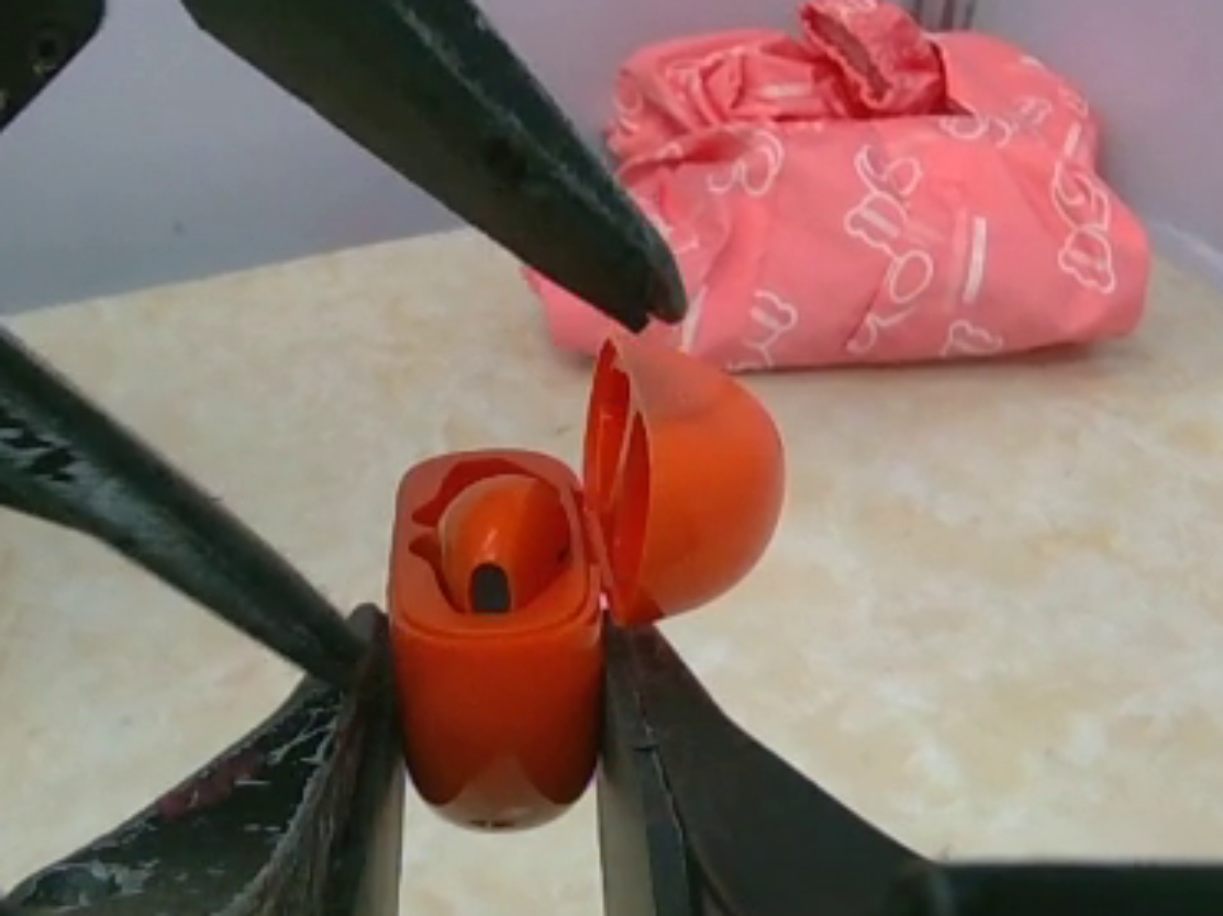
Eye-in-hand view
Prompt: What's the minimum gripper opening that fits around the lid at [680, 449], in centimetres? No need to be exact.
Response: About 2 cm

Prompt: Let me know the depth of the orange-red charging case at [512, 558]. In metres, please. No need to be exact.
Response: About 0.12 m

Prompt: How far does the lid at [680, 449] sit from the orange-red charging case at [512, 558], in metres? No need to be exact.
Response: About 0.02 m

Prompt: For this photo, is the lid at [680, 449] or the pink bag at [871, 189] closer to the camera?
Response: The lid

